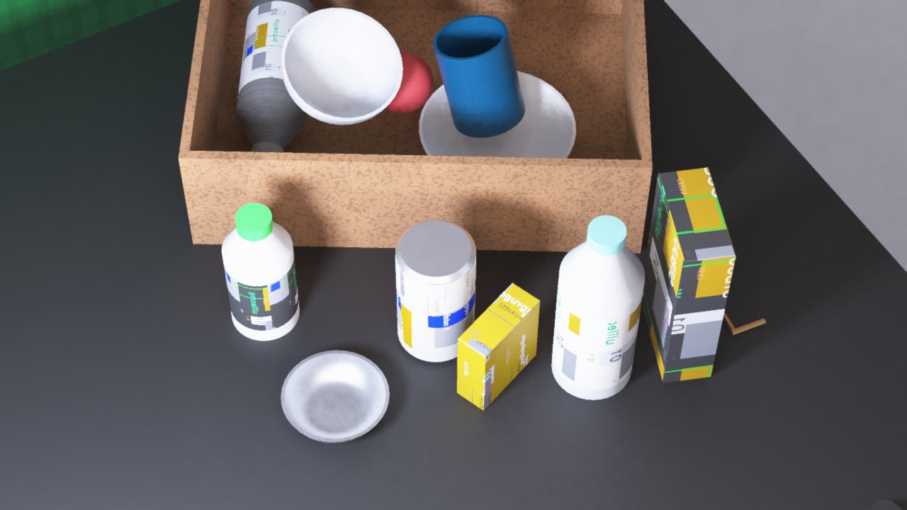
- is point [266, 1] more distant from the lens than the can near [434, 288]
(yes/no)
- yes
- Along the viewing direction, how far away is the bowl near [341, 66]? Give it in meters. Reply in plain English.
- The distance from the camera to the bowl near [341, 66] is 1.74m.
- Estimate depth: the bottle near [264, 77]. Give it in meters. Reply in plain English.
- The z-distance from the camera to the bottle near [264, 77] is 1.73m.
